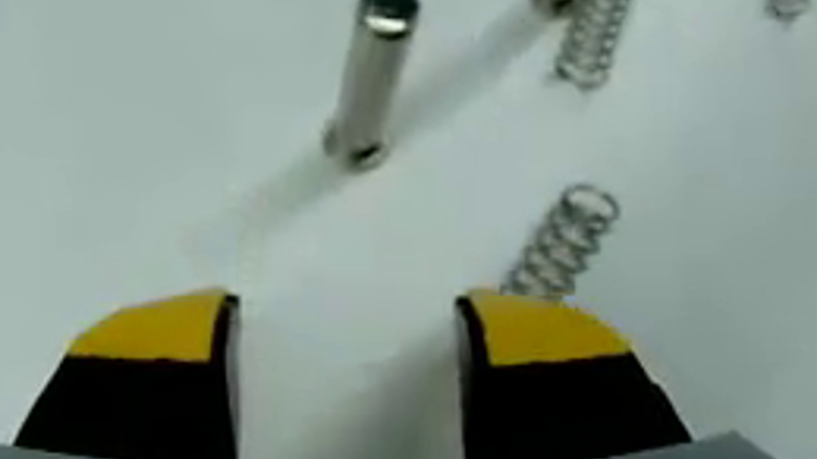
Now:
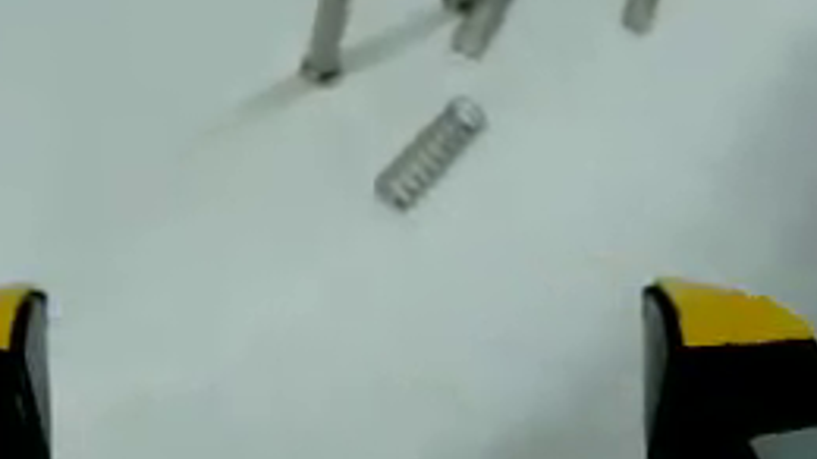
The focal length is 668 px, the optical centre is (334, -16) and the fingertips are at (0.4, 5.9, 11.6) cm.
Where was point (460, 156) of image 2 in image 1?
[593, 259]
